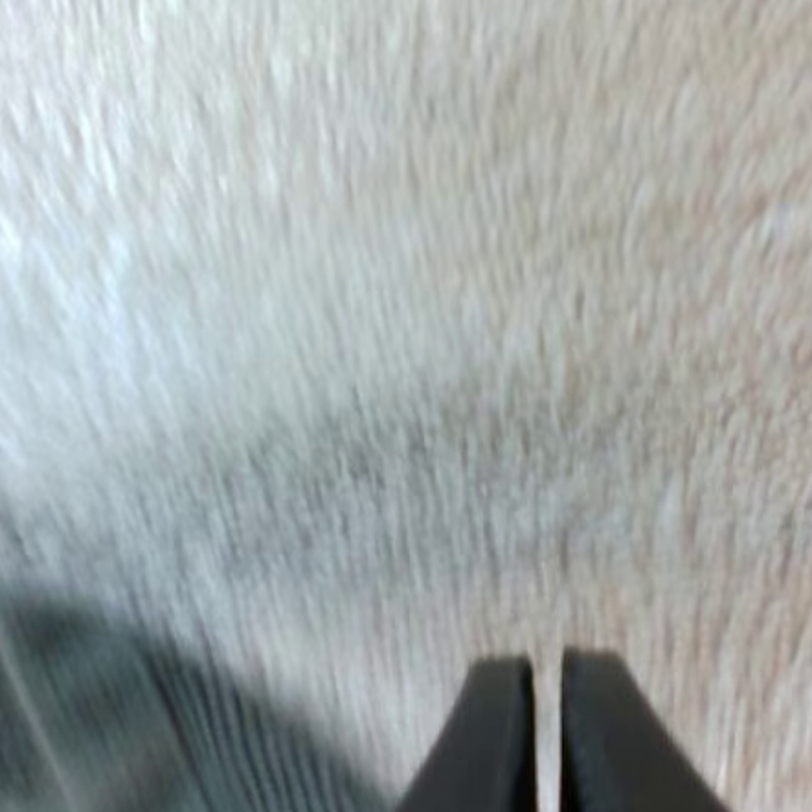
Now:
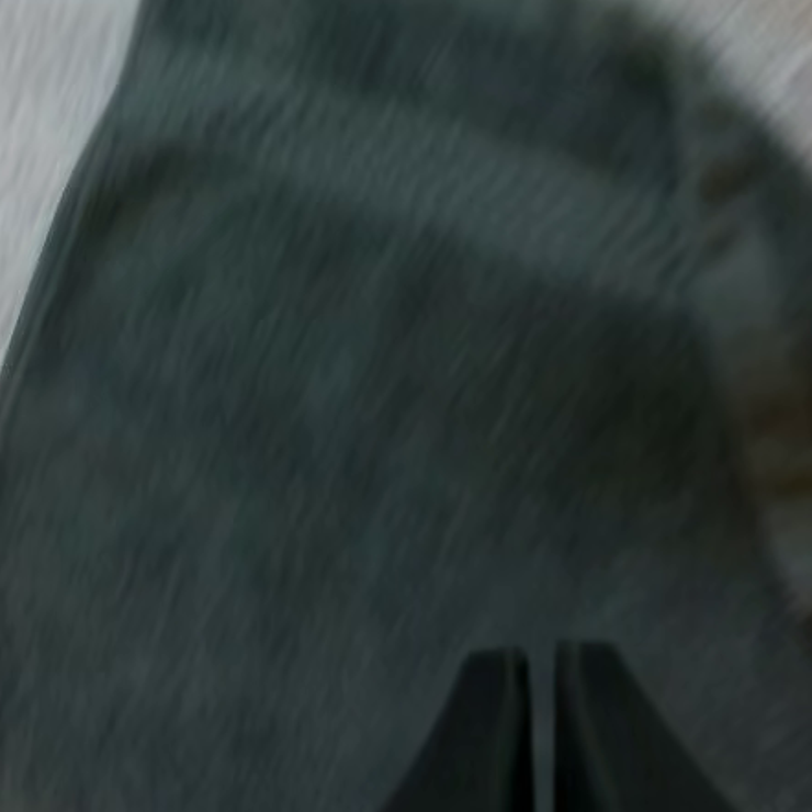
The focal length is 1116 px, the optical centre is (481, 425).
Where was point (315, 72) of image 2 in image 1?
out of view
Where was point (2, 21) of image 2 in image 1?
out of view
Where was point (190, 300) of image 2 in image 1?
out of view
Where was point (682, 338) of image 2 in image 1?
out of view
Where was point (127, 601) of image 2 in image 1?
out of view
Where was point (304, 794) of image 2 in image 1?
out of view
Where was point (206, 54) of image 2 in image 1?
out of view
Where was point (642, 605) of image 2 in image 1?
out of view
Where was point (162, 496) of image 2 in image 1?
out of view
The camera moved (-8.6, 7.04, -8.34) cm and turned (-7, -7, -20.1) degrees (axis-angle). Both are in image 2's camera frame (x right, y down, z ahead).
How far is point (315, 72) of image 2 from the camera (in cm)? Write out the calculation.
Same point in image 1: out of view, so can't triangulate
Depth ≈ 31.2 cm
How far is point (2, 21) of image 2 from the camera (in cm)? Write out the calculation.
Same point in image 1: out of view, so can't triangulate
Depth ≈ 33.7 cm
